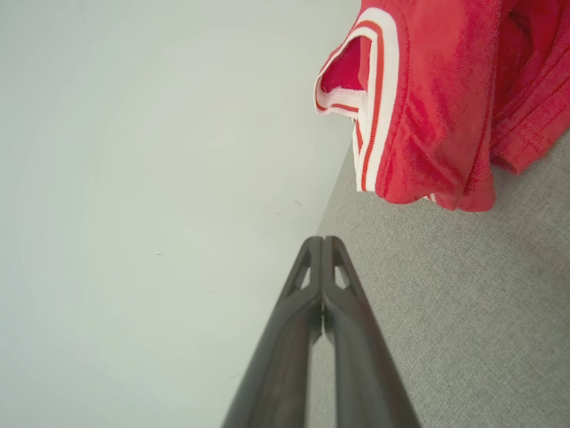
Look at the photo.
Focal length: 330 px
Q: Tell me whether the spot at pixel [180, 3] is closer to the camera than the spot at pixel [521, 168].
A: no
Q: How far is the spot at pixel [247, 5] from me, looking through this camera?
A: From the lens, the spot at pixel [247, 5] is about 489 millimetres away.
Q: From where this photo was taken, how far away is the spot at pixel [369, 222]?
A: The range from the camera to the spot at pixel [369, 222] is 300 millimetres.
Q: The spot at pixel [500, 296] and the spot at pixel [172, 173]: which of them is farther from the lens?
A: Of the two, the spot at pixel [500, 296] and the spot at pixel [172, 173], the farther is the spot at pixel [172, 173].
Q: Depth to the spot at pixel [250, 241], please.
A: In camera coordinates, the spot at pixel [250, 241] has a depth of 696 millimetres.
Q: need distance the spot at pixel [180, 3] to the spot at pixel [500, 296]
A: The straight-line distance between the spot at pixel [180, 3] and the spot at pixel [500, 296] is 542 millimetres.
Q: The spot at pixel [247, 5] to the spot at pixel [250, 241], how far?
A: In the real scene, the spot at pixel [247, 5] and the spot at pixel [250, 241] are separated by 414 millimetres, point to point.
Q: Estimate, in the real 3D scene, the distance from the spot at pixel [172, 173] to the spot at pixel [521, 168].
A: distance from the spot at pixel [172, 173] to the spot at pixel [521, 168] is roughly 572 millimetres
